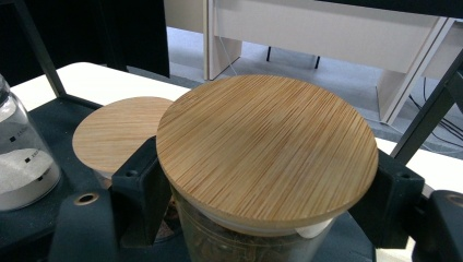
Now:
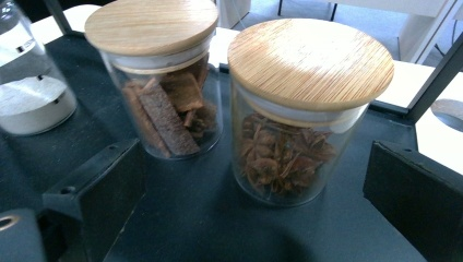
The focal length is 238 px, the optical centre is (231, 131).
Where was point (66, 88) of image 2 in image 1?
[51, 164]
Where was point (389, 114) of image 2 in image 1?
hidden
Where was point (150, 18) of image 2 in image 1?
[131, 130]
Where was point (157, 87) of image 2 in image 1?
hidden
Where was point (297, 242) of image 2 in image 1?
out of view
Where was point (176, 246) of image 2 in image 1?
out of view
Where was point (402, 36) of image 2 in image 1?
[379, 86]
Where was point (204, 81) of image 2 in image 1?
hidden
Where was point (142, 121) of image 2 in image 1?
hidden
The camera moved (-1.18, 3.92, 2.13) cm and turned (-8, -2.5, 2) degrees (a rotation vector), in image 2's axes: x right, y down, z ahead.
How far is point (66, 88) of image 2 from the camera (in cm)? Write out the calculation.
Same point in image 1: (51, 164)
Lens distortion: small
Without the rotation = (51, 164) rotated by (8, 2.5, -2) degrees = (69, 136)
Parallax in y = 136 - 88 = 48 px
Pixels from centre = 136 - 131 = 5 px
Depth = (focal length * move down - pixels from centre * move ahead) / parallax = (238 * 3.92 - 5 * 2.13) / 48 = (932.96 - 10.65) / 48 = 922.31 / 48 = 19.2 cm
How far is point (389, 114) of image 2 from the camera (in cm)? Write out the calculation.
Same point in image 1: hidden, so can't triangulate
Estimated depth: about 19.5 cm
